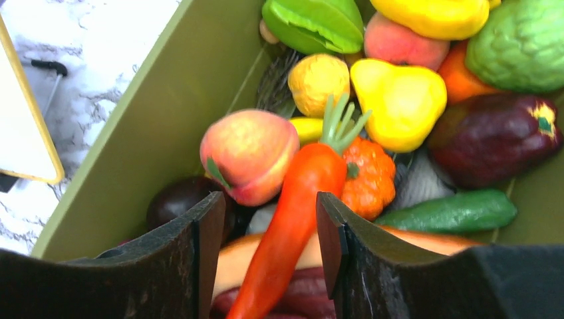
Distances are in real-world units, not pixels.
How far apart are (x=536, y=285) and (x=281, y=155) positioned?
7.27 inches

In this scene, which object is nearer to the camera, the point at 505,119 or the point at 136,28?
the point at 505,119

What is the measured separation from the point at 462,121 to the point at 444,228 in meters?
0.082

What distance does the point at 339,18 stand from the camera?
23.9cm

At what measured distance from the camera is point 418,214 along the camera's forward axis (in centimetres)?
22.4

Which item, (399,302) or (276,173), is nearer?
(399,302)

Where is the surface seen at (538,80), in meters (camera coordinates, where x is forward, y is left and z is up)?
(0.194, -0.173, 0.055)

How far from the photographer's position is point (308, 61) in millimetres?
245

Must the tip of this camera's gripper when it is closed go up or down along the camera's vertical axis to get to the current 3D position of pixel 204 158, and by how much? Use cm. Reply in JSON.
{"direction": "up", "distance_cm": 2.1}

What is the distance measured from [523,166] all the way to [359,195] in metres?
0.114

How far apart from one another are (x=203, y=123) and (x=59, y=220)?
12.0cm

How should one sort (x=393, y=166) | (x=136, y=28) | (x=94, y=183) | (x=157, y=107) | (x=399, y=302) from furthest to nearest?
(x=136, y=28)
(x=393, y=166)
(x=157, y=107)
(x=94, y=183)
(x=399, y=302)

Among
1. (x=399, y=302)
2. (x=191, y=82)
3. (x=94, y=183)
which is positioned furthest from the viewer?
(x=191, y=82)

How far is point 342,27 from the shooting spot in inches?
9.60

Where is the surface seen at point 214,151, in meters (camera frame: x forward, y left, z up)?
(0.201, 0.049, 0.007)

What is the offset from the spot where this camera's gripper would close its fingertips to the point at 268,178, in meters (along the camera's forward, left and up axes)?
(0.061, 0.005, 0.006)

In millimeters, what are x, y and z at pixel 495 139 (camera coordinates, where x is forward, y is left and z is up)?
(200, -148, 16)

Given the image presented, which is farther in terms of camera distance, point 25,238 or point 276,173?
point 25,238

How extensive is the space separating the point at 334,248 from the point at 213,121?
18.2cm

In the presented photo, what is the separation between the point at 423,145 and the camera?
0.267m

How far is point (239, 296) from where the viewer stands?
0.564 feet

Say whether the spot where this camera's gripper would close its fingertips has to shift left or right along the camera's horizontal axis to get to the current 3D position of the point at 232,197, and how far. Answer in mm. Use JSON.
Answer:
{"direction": "left", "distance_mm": 33}

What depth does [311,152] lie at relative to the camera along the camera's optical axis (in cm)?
20.4

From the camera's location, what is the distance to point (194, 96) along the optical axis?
0.217 metres

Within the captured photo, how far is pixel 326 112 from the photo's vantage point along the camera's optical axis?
8.84 inches

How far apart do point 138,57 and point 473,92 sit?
382 millimetres

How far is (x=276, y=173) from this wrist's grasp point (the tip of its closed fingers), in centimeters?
6.3
